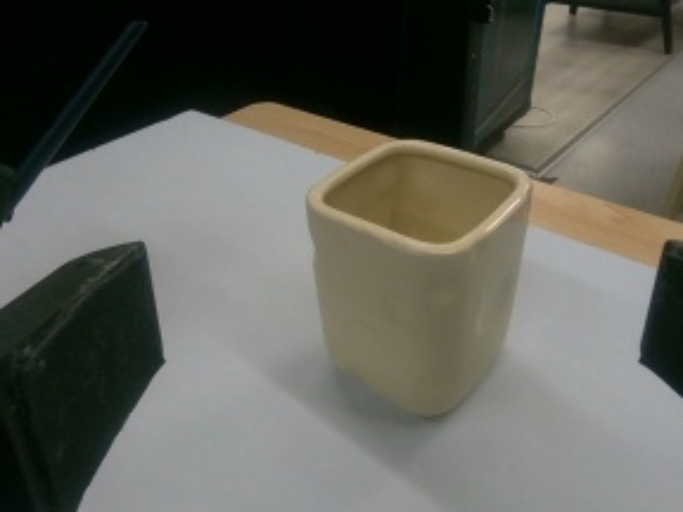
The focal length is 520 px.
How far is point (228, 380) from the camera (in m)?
0.287
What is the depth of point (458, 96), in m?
1.506
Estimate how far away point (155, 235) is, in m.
0.399
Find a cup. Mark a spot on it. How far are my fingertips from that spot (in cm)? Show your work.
Where the fingertips would meet: at (405, 304), depth ≈ 11.2 cm
Cup: at (418, 209), depth ≈ 27.8 cm
Ahead = object depth - fingertip depth = 27.8 - 11.2 = 16.6 cm
Right of the fingertips ≈ 2.0 cm
Down from the fingertips ≈ -4.1 cm
Total distance = √(ahead² + right² + down²) = √(16.6² + 2.0² + (-4.1)²) = 17.2 cm
